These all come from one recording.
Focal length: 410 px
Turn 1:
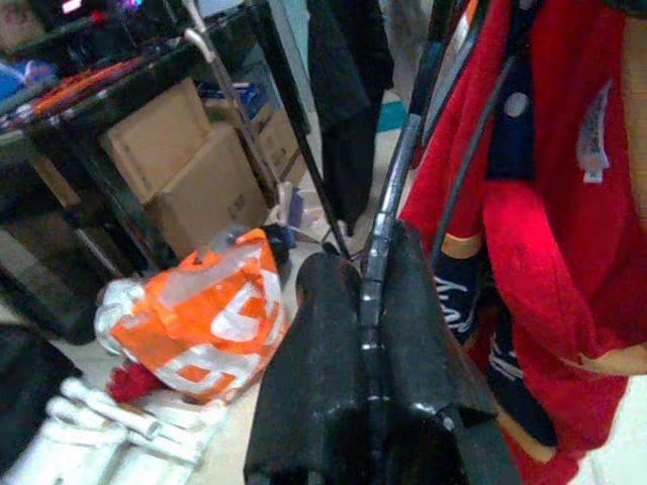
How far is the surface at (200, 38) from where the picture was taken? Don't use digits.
one hundred fifteen centimetres
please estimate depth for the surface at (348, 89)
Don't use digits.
eighty-nine centimetres
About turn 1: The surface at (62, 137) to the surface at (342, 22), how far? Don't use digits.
sixty-six centimetres
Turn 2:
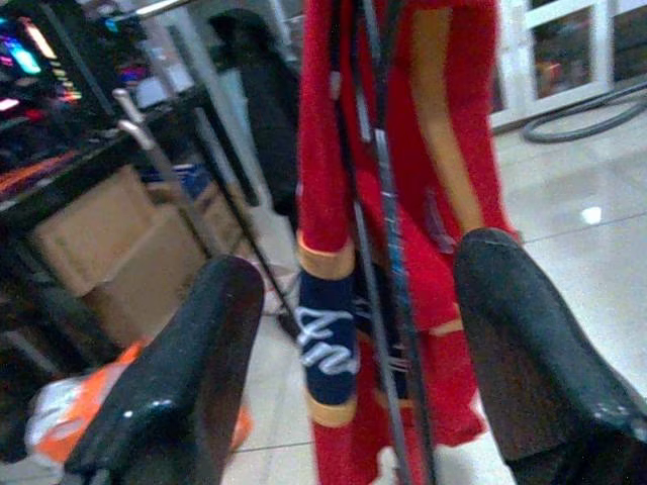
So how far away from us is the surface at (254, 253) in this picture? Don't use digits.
ninety-eight centimetres
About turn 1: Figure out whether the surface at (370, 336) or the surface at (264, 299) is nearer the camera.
the surface at (370, 336)
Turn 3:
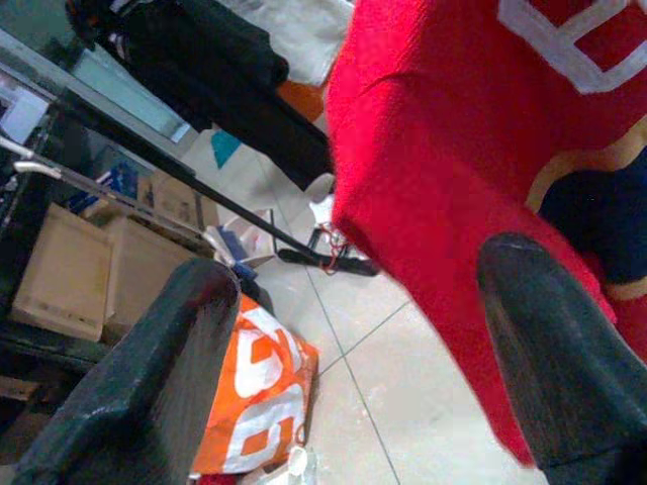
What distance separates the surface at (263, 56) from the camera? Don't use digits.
eighty-six centimetres
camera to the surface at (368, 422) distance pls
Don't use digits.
ninety centimetres
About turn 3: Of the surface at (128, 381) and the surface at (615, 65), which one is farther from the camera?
the surface at (615, 65)
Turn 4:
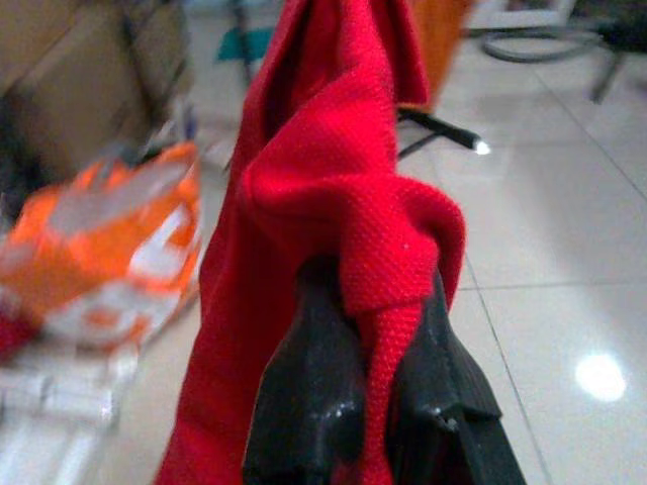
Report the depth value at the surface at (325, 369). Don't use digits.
six centimetres
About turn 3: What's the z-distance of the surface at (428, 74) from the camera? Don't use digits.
thirteen centimetres
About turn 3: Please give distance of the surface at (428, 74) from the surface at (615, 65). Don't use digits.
nine centimetres
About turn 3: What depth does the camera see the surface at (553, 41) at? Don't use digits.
sixteen centimetres
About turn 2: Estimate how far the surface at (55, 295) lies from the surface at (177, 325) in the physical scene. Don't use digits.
one hundred nine centimetres
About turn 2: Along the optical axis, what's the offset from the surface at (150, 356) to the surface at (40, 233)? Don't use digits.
ninety centimetres
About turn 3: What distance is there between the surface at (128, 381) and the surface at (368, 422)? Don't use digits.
ninety-two centimetres
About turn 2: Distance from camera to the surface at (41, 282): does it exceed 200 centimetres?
no
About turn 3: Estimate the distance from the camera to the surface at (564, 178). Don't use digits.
twenty-two centimetres
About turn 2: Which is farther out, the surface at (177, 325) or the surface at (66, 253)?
the surface at (66, 253)
